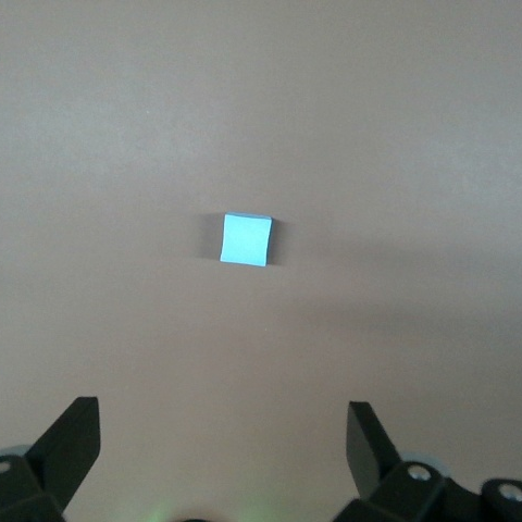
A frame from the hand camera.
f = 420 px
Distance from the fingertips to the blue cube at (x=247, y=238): 39.5 cm.
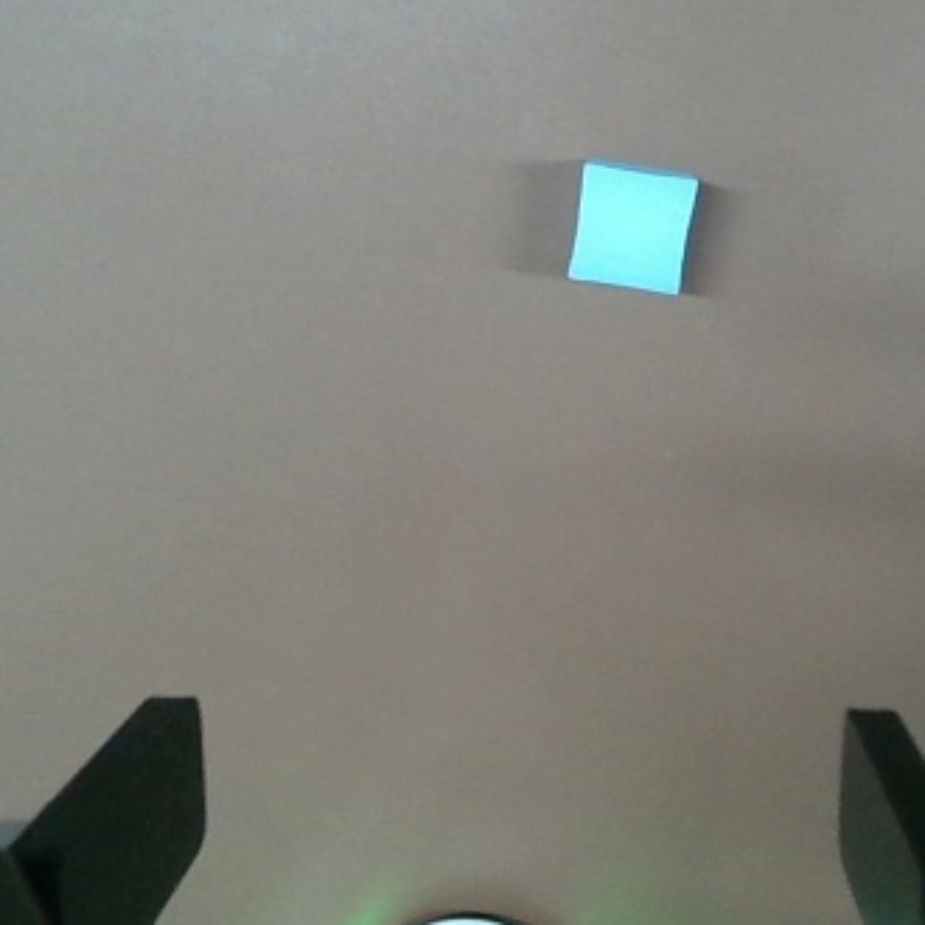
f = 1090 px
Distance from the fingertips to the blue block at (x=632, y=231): 43.2 cm.
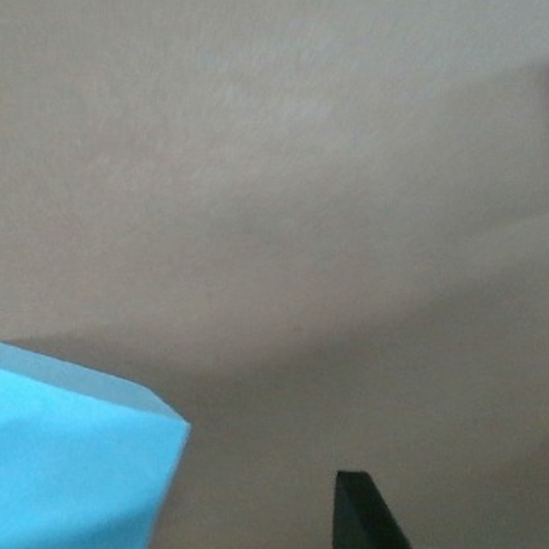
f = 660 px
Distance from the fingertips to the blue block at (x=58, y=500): 2.9 cm.
